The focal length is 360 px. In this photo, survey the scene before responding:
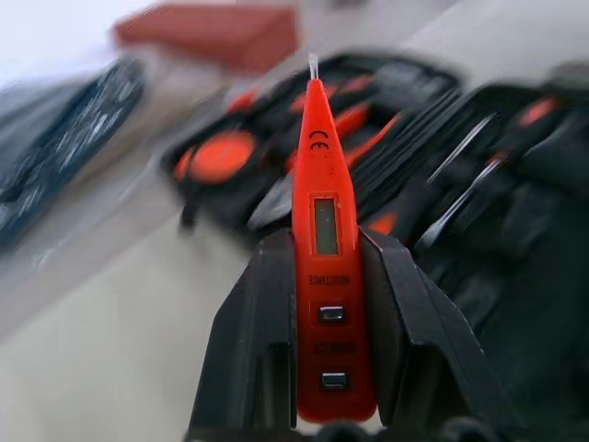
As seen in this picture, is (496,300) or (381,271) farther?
(496,300)

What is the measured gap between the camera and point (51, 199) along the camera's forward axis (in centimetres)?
27.1

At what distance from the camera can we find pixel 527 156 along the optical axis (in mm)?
226

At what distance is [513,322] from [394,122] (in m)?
0.155

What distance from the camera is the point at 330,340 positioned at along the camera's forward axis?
7.6 cm

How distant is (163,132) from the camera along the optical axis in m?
0.328

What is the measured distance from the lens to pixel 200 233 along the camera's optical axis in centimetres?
23.6

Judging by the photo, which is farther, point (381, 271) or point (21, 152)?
point (21, 152)

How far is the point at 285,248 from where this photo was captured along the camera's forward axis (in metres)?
0.083

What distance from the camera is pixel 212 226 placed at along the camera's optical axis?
238 mm

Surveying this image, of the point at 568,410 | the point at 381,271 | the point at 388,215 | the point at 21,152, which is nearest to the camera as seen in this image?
the point at 381,271

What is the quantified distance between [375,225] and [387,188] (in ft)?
0.107

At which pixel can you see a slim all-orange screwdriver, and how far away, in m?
[329, 250], 0.084 m

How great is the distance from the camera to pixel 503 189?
0.209 metres

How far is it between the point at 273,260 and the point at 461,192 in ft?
0.555

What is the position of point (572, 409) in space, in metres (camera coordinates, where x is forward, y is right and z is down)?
(0.136, 0.106, 0.070)

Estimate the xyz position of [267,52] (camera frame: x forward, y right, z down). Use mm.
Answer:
(395, -29, -188)
